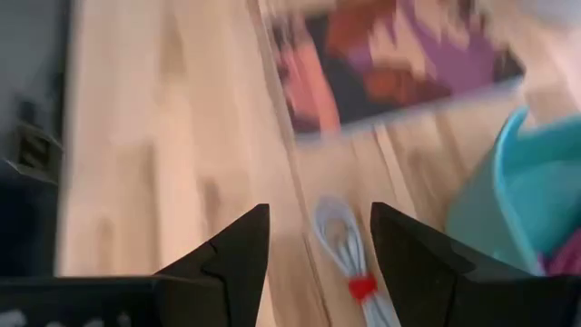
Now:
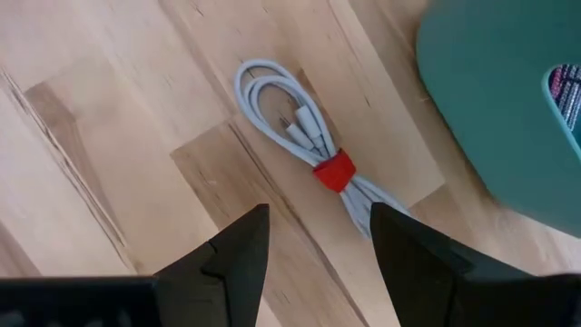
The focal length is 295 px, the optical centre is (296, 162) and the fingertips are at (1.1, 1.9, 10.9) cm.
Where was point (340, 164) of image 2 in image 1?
[367, 284]
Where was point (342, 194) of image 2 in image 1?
[364, 308]
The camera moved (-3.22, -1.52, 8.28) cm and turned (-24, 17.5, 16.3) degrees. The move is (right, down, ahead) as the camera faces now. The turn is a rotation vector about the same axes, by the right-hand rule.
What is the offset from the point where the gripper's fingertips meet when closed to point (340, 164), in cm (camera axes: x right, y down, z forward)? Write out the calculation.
Same point in image 1: (367, 284)
Lens distortion: small
Corrected for the turn = (367, 284) rotated by (24, -17.5, -16.3) degrees = (285, 143)
Disparity in x = 285 - 340 = -55 px
Pixels from centre = 285 - 296 = -11 px
Depth = (focal length × move right - pixels from centre × move ahead) / disparity = (295 × (-3.22) - (-11) × 8.28) / (-55) = (-949.9 - (-91.08)) / (-55) = -858.82 / (-55) = 15.6 cm
Right of the camera = (x - centre x) × depth / focal length = (340 - 296) × 15.6 / 295 = 2.3 cm
Down from the camera = (y - centre y) × depth / focal length = (164 - 162) × 15.6 / 295 = 0.1 cm
From the fingertips = (right, down, depth) - fingertips = (2.3, 0.1, 15.6) - (1.1, 1.9, 10.9) = (1.2, -1.8, 4.7) cm
Between the fingers? no
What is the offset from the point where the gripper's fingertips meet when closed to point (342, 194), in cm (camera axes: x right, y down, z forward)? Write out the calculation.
Same point in image 1: (364, 308)
Lens distortion: small
Corrected for the turn = (364, 308) rotated by (24, -17.5, -16.3) degrees = (288, 163)
Disparity in x = 288 - 342 = -54 px
Pixels from centre = 288 - 296 = -8 px
Depth = (focal length × move right - pixels from centre × move ahead) / disparity = (295 × (-3.22) - (-8) × 8.28) / (-54) = (-949.9 - (-66.24)) / (-54) = -883.66 / (-54) = 16.4 cm
Right of the camera = (x - centre x) × depth / focal length = (342 - 296) × 16.4 / 295 = 2.6 cm
Down from the camera = (y - centre y) × depth / focal length = (194 - 162) × 16.4 / 295 = 1.8 cm
From the fingertips = (right, down, depth) - fingertips = (2.6, 1.8, 16.4) - (1.1, 1.9, 10.9) = (1.5, -0.1, 5.5) cm
Between the fingers? no
